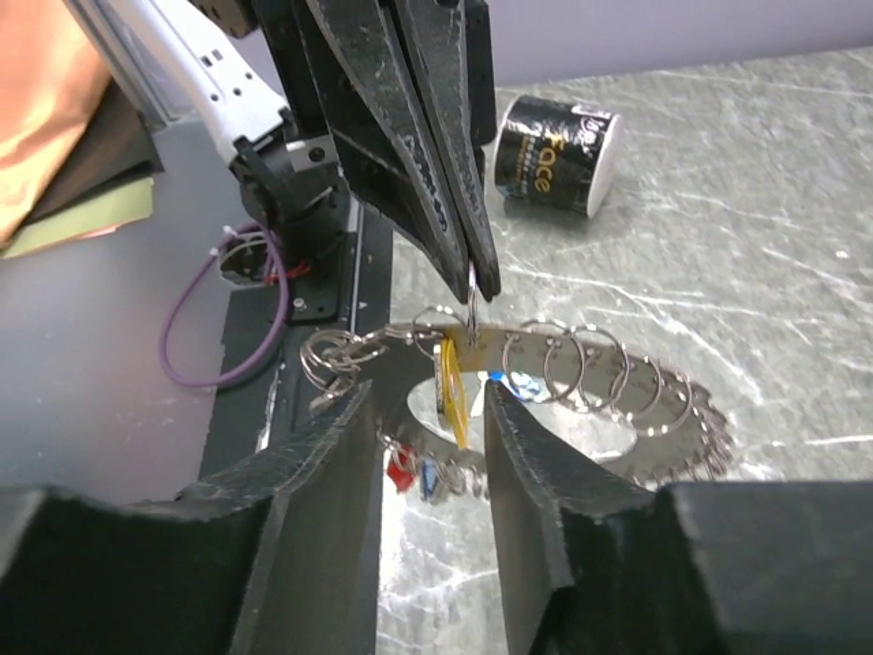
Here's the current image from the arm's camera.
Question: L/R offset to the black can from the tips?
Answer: right: 4.2 inches

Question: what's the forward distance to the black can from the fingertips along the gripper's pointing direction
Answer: ~14.3 inches

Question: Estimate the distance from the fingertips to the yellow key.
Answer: ~0.5 inches

